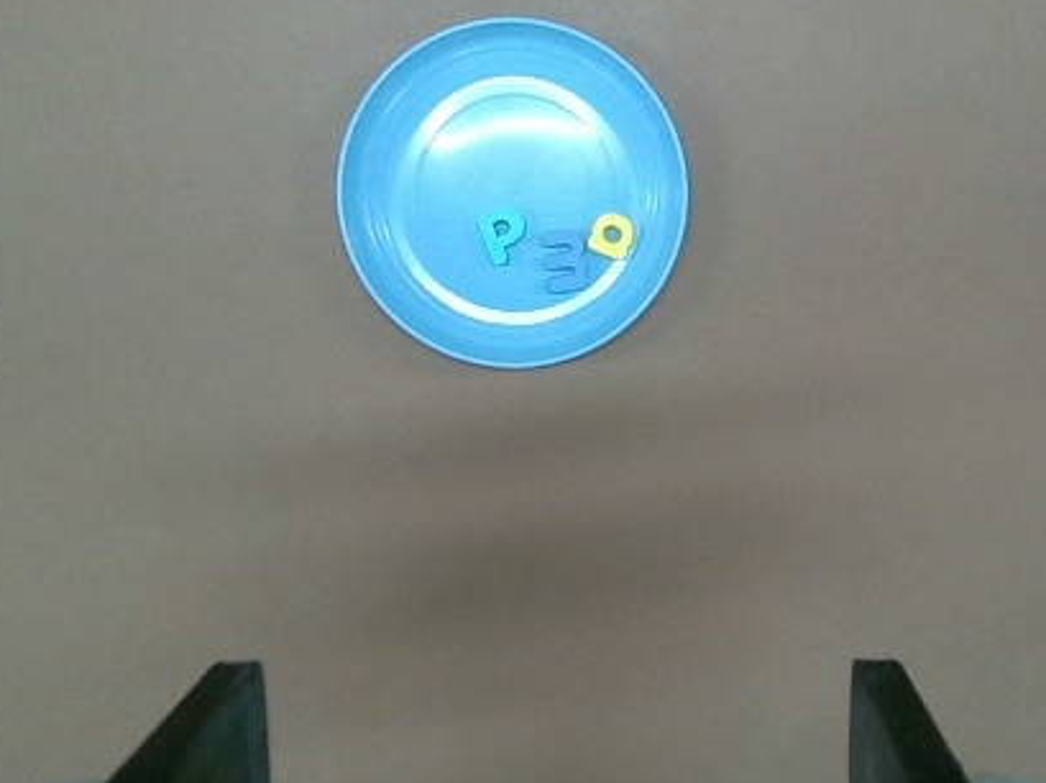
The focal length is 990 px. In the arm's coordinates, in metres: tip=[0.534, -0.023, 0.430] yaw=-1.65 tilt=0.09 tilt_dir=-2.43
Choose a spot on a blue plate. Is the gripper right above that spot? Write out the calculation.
Blue plate: pixel (441, 182)
Going straight down, the gripper lands at: (562, 307)
Gap right in the image ≈ -0.068 m
Gap up in the image ≈ 0.074 m
Image right, in the arm's axes = (cos(yaw), sin(yaw)) = (cos(-1.65), sin(-1.65)) = (-0.079, -0.997)
Image up, in the arm's axes = (-sin(yaw), cos(yaw)) = (0.997, -0.079)
Move = gap right * image right + gap up * image up = -0.068 * (-0.079, -0.997) + 0.074 * (0.997, -0.079) = (0.079, 0.062) m
New position = tip + move = (0.534, -0.023) + (0.079, 0.062) = (0.613, 0.039) m
Length of the move = sqrt(0.079^2 + 0.062^2) = 0.100 m
Lined up (within 0.02 m)? 0.100 >= 0.02, so no
